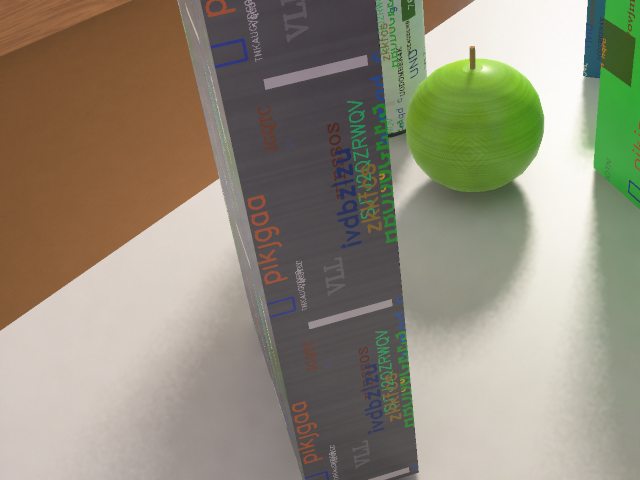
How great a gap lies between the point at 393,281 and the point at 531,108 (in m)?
0.176

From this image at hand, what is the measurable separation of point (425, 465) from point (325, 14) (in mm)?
165

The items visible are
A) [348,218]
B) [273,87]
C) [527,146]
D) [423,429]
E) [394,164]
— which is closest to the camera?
[273,87]

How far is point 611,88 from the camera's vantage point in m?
0.378

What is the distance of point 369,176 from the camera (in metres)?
0.214

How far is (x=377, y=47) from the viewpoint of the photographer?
0.640ft

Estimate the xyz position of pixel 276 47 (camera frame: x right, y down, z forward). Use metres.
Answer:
(-0.009, -0.042, 0.189)

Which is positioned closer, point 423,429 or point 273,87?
point 273,87

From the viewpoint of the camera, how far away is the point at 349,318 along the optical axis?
0.240 m

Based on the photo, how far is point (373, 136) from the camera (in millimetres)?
208

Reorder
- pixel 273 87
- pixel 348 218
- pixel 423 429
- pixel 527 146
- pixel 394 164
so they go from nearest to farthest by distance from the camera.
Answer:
pixel 273 87
pixel 348 218
pixel 423 429
pixel 527 146
pixel 394 164

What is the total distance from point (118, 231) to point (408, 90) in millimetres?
1381

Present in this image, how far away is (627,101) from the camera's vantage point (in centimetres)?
36.9

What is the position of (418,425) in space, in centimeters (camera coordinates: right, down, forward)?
(3.5, 6.5, 30.4)

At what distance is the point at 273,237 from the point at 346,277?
26 mm

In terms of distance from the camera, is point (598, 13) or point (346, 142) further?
point (598, 13)

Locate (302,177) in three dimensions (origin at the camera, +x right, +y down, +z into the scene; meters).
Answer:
(-0.004, -0.015, 0.209)

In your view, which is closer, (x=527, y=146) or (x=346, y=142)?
(x=346, y=142)

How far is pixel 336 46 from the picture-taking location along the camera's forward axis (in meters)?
0.192

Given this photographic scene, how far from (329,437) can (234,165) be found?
99 mm

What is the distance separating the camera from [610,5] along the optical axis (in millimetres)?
361

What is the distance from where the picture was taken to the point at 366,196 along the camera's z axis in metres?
0.218

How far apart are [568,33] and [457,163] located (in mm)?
199
